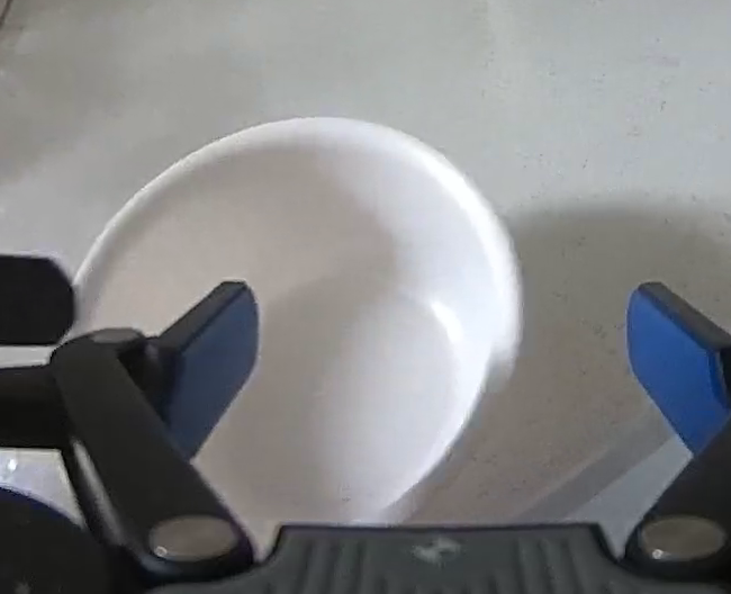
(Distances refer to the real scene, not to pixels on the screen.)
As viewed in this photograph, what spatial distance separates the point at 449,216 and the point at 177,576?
0.15 m

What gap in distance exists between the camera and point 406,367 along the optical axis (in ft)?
0.75

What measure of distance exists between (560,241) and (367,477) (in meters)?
0.09

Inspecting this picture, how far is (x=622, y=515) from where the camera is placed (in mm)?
192

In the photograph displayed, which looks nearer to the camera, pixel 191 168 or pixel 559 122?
pixel 191 168

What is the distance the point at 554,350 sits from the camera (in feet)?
0.71

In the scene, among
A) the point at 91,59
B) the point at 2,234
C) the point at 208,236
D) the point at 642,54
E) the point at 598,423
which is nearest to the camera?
the point at 598,423

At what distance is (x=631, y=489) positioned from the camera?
0.639 feet

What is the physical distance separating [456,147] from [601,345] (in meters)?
0.08

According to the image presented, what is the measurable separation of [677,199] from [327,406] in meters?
0.12

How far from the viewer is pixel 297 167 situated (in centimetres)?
22.0

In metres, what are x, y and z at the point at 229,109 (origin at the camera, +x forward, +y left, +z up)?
(0.296, 0.051, 0.068)

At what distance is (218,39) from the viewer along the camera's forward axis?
31.6 cm

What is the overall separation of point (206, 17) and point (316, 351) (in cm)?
16.6

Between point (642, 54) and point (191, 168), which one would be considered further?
point (642, 54)

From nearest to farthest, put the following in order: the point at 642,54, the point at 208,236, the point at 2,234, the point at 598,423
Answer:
the point at 598,423 → the point at 208,236 → the point at 642,54 → the point at 2,234

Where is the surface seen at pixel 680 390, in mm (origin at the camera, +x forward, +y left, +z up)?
(117, -47, -16)

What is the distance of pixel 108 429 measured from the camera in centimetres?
7.8

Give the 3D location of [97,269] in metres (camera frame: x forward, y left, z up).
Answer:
(0.213, 0.072, 0.005)

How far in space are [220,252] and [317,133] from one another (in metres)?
0.04

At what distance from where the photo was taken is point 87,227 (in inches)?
11.44

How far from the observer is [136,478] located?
0.07 meters
